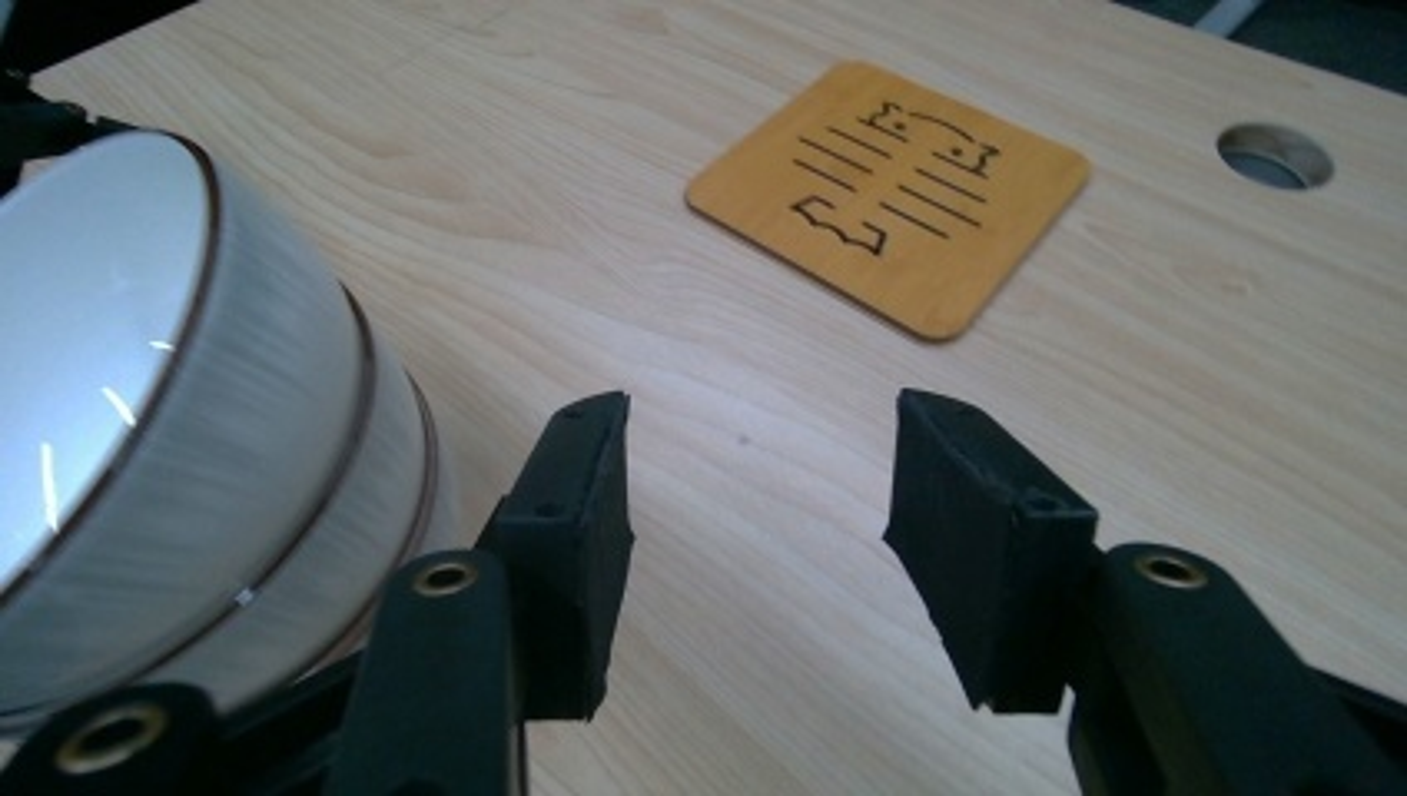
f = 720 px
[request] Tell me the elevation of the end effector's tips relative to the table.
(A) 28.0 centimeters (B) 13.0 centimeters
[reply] (B) 13.0 centimeters
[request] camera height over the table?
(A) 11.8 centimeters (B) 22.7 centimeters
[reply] (B) 22.7 centimeters
